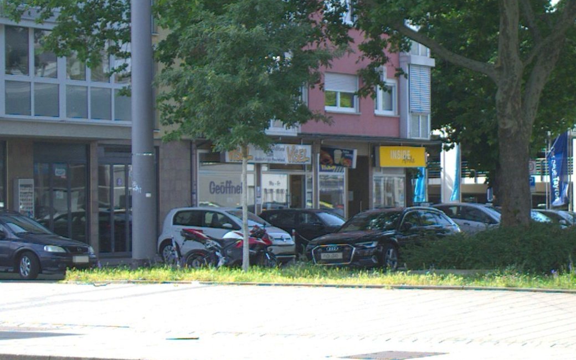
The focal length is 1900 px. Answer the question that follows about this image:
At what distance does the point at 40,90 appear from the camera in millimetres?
47167

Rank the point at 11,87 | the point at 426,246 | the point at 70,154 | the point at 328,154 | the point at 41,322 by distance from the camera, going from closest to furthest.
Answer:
the point at 41,322 < the point at 426,246 < the point at 11,87 < the point at 70,154 < the point at 328,154

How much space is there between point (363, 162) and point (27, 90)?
17.0 m

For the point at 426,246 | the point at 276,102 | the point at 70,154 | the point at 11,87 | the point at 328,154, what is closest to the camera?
the point at 276,102

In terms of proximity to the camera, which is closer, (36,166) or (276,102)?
(276,102)

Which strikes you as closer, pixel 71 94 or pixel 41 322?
pixel 41 322

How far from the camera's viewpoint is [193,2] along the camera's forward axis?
36233mm

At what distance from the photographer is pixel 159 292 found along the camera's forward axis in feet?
96.4

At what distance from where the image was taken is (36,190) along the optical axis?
48772 millimetres

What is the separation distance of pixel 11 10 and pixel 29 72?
2.72 meters

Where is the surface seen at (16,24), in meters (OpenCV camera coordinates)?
(-6.60, -3.77, 46.16)

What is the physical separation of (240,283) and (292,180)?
34.4m

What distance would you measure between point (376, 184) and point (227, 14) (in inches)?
1124

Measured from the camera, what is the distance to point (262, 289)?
96.0 feet

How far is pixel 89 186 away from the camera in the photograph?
170 ft

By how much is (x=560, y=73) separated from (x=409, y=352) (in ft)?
80.1

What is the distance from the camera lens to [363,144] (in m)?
63.9

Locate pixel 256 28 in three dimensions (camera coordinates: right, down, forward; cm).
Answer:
(-56, -263, 3333)

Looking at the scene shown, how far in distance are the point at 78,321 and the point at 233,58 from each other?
937 cm

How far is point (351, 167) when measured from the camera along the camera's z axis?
207ft

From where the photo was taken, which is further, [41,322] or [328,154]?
[328,154]

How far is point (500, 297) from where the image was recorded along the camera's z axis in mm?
26876

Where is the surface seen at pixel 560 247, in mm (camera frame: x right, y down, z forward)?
(5637, 1392, 39456)
